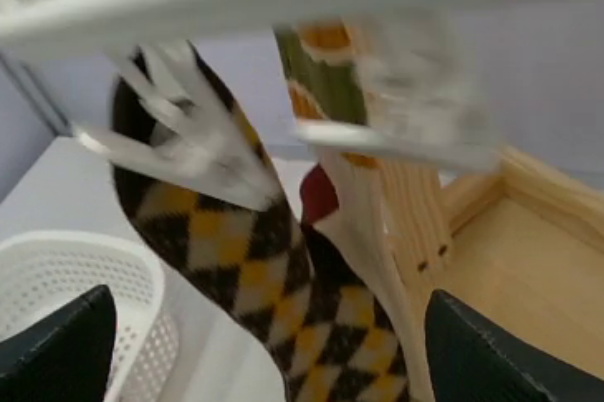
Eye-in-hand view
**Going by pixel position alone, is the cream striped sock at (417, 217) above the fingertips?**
yes

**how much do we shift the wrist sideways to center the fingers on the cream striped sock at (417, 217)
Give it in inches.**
right by 4.1

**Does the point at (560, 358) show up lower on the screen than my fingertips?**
yes

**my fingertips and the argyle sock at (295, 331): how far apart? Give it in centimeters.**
14.1

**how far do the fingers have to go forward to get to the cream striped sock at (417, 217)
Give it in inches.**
9.2

